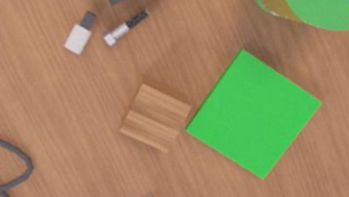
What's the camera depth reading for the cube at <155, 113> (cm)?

35 cm

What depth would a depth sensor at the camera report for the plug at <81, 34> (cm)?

36 cm

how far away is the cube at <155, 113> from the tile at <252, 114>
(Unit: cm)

8 cm

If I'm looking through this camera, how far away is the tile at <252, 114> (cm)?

39 cm

